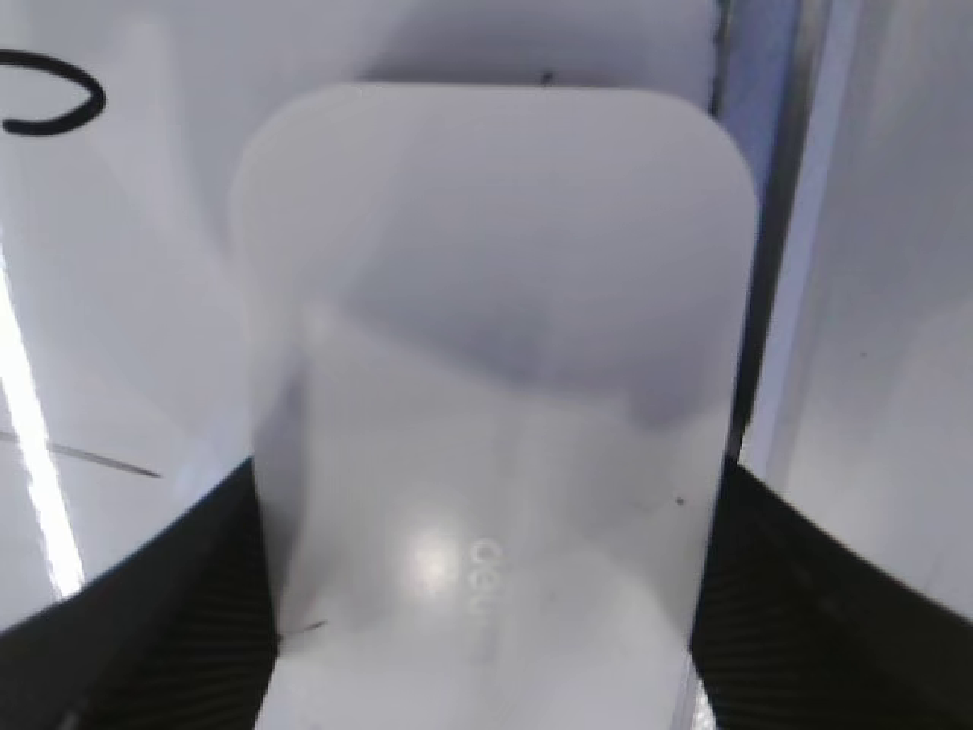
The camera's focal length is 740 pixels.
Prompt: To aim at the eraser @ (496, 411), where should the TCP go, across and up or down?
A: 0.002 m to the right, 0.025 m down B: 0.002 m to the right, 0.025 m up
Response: B: 0.002 m to the right, 0.025 m up

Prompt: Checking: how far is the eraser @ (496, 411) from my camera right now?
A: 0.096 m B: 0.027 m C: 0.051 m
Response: A: 0.096 m

